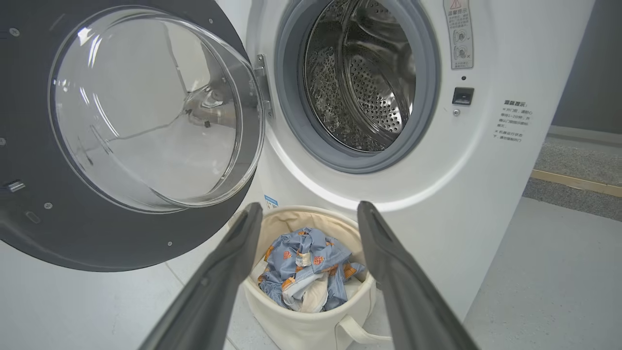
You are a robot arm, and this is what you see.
How far into the scene is the perforated steel drum at <370, 87>, counting from the camera, in centimetres? A rough figure will do. Tell me briefly. Approximately 71 centimetres.
What is the distance between the perforated steel drum at <370, 87> and point <329, 172>, measured point to point, in centimetres? A rough figure will do. Tell me briefly. Best guess: 33 centimetres.
nearer the camera? point <504, 157> or point <420, 205>
Tell me briefly. Point <504, 157> sits closer.
